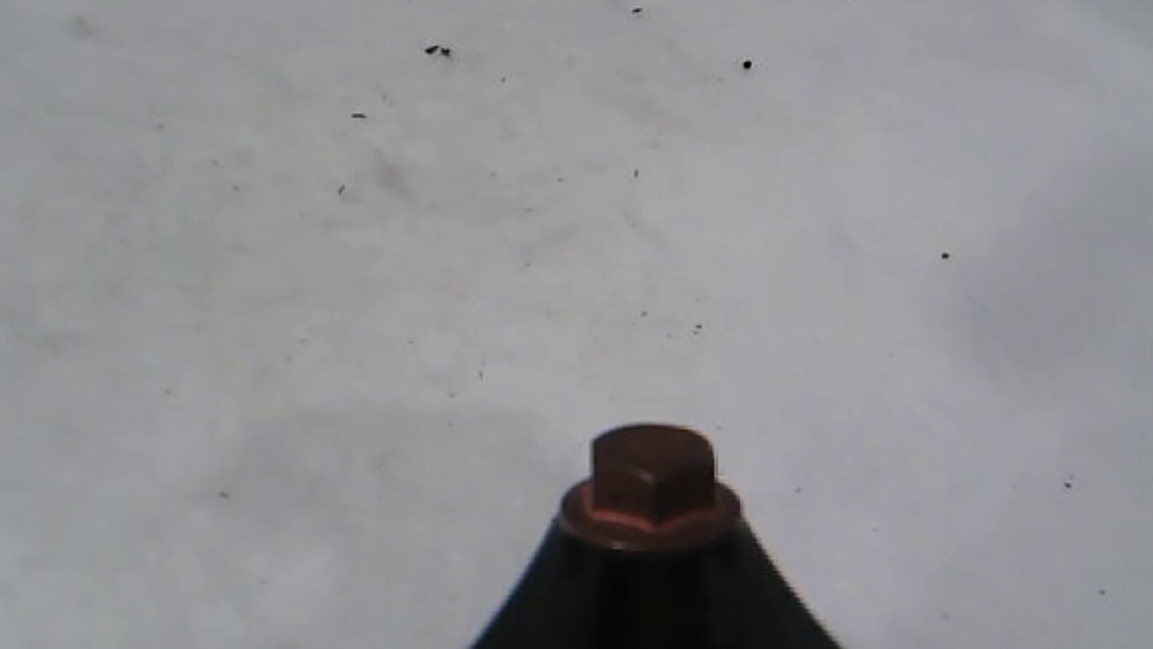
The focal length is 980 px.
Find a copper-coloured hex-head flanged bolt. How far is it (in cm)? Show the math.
Pixel: (653, 498)
Endpoints: (650, 424), (650, 552)
Size in pixels = 552 − 424 = 128 px
Real size ≈ 1.4 cm
Distance from the camera = focal length × real size ÷ size in pixels = 980 × 1.4 ÷ 128 = 10.7 cm
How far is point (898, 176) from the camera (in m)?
0.322
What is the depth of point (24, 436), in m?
0.252
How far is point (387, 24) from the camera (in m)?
0.343
